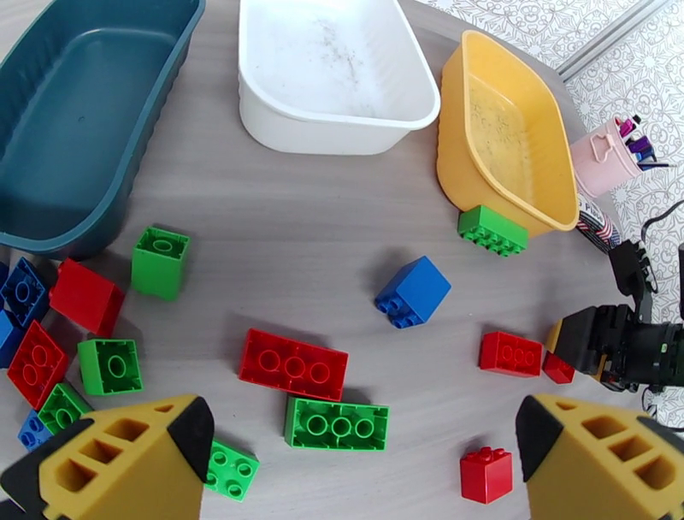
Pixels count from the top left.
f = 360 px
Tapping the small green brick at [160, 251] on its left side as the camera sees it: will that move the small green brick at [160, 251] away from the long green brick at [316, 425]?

no

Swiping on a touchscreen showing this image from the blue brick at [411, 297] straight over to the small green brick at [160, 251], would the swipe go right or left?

left

